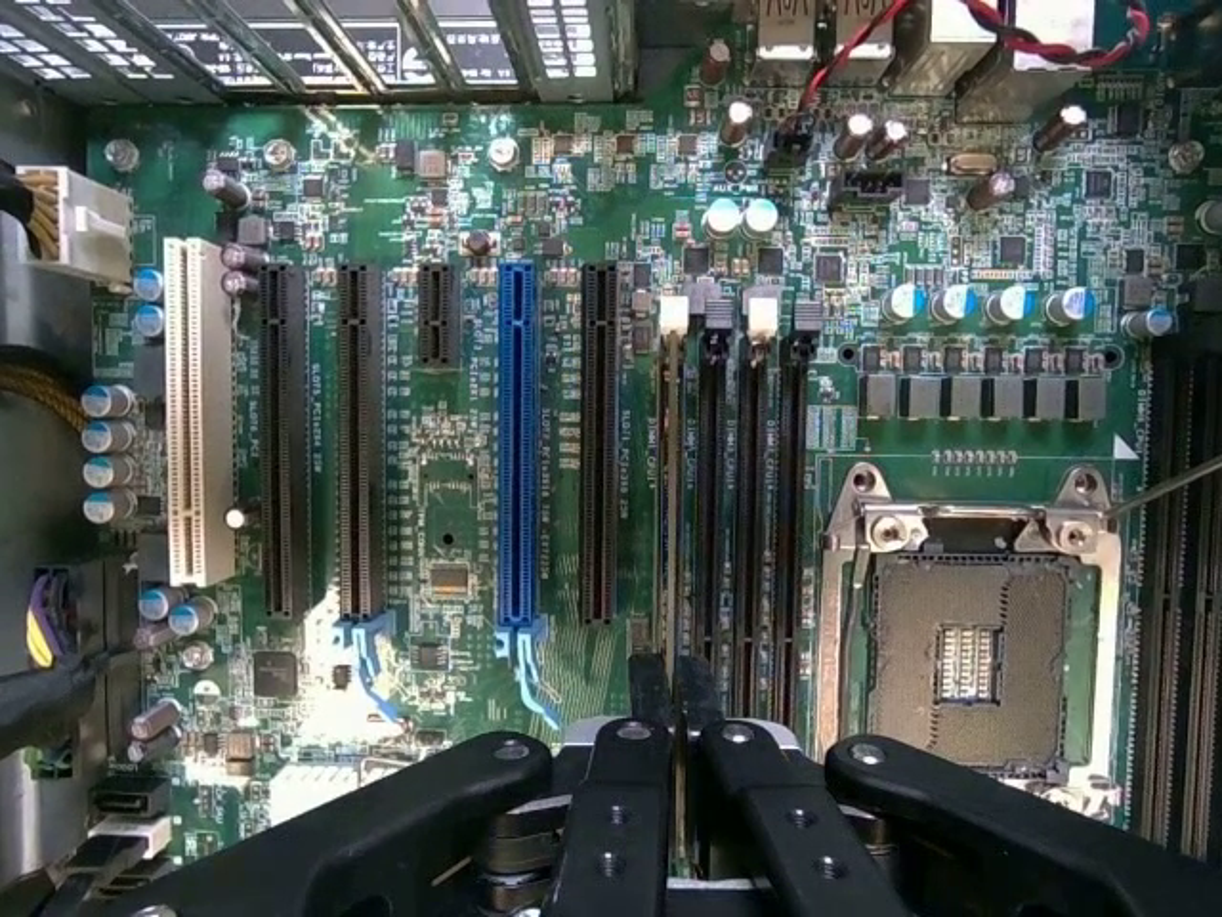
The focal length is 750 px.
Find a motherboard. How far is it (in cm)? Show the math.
Pixel: (527, 396)
Opposite edges: (124, 457), (1147, 416)
Span in pixels = sqrt((1147 - 124)^2 + (457 - 416)^2) = 1024 px
Physical span ≈ 26.8 cm
Distance = focal length * physical span / span in pixels = 750 * 26.8 / 1024 = 19.6 cm
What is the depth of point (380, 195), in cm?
19.4
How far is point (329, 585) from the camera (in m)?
0.20
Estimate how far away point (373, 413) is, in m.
0.20
